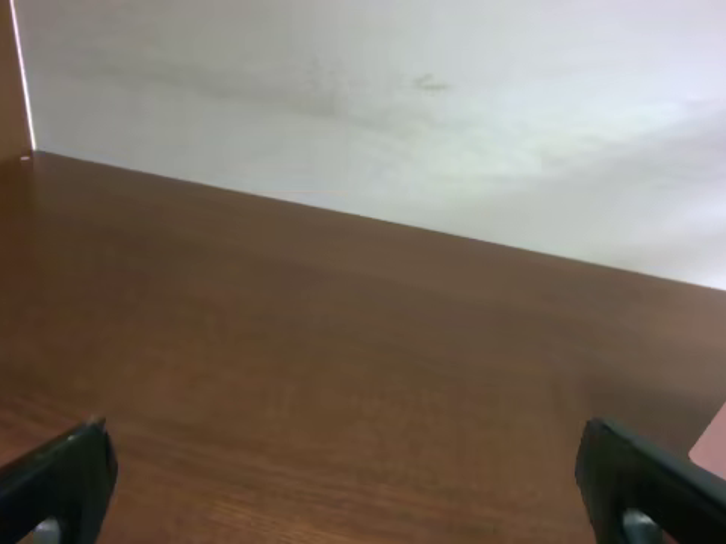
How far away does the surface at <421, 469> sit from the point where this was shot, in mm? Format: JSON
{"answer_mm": 304}
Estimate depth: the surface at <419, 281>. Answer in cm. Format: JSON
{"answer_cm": 51}
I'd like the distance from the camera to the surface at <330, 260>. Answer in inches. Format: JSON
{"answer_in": 21}
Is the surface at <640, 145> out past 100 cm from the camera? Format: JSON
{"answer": false}
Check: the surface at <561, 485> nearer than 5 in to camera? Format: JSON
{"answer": false}
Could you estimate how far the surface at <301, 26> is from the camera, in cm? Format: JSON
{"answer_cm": 55}
